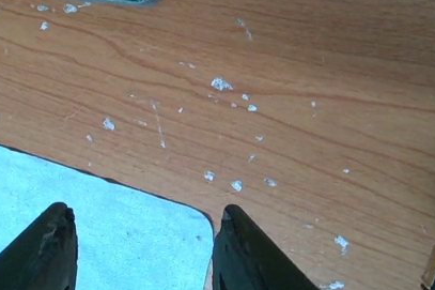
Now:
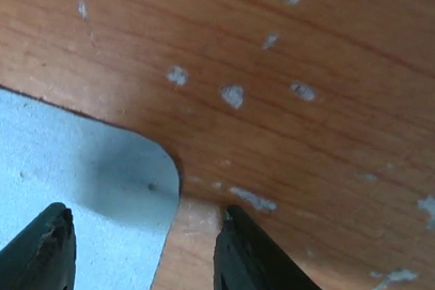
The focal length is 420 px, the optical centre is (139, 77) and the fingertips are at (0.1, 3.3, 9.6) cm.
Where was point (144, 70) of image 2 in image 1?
[193, 173]
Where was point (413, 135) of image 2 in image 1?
[323, 202]
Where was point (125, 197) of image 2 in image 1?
[184, 244]
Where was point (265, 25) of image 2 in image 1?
[248, 150]
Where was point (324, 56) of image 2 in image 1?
[276, 164]
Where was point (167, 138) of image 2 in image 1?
[205, 209]
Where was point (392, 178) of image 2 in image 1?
[319, 226]
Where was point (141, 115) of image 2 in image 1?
[192, 196]
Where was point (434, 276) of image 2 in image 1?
[352, 284]
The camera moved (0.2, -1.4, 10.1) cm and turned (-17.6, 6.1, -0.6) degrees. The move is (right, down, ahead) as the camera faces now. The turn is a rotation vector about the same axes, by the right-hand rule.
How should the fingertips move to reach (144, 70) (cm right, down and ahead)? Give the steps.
In image 1: (193, 173)
Lens distortion: small
With the camera's turn undone = (193, 173) rotated by (17.6, -6.1, 0.6) degrees = (147, 42)
Disparity in y = 42 - 70 = -28 px
Pixels from centre = 42 - 77 = -35 px
Depth = (focal length · move down - pixels from centre · move ahead) / disparity = (420 · (-1.4) - (-35) · 10.1) / (-28) = (-588 - (-353.5)) / (-28) = -234.5 / (-28) = 8.4 cm
Right of the camera = (x - centre x) · depth / focal length = (144 - 139) · 8.4 / 420 = 0.1 cm
Down from the camera = (y - centre y) · depth / focal length = (70 - 77) · 8.4 / 420 = -0.1 cm
From the fingertips = (right, down, depth) - fingertips = (0.1, -0.1, 8.4) - (0.1, 3.3, 9.6) = (0.0, -3.4, -1.2) cm
Between the fingers? no
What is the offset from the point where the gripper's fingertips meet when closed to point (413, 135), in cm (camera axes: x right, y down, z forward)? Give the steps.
In image 1: (323, 202)
Lens distortion: small
With the camera's turn undone = (323, 202) rotated by (17.6, -6.1, 0.6) degrees = (265, 69)
Disparity in x = 265 - 413 = -148 px
Pixels from centre = 265 - 139 = 126 px
Depth = (focal length · move right - pixels from centre · move ahead) / disparity = (420 · 0.2 - 126 · 10.1) / (-148) = (84 - 1272.6) / (-148) = -1188.6 / (-148) = 8.0 cm
Right of the camera = (x - centre x) · depth / focal length = (413 - 139) · 8.0 / 420 = 5.2 cm
Down from the camera = (y - centre y) · depth / focal length = (135 - 77) · 8.0 / 420 = 1.1 cm
From the fingertips = (right, down, depth) - fingertips = (5.2, 1.1, 8.0) - (0.1, 3.3, 9.6) = (5.1, -2.2, -1.6) cm
Between the fingers? no
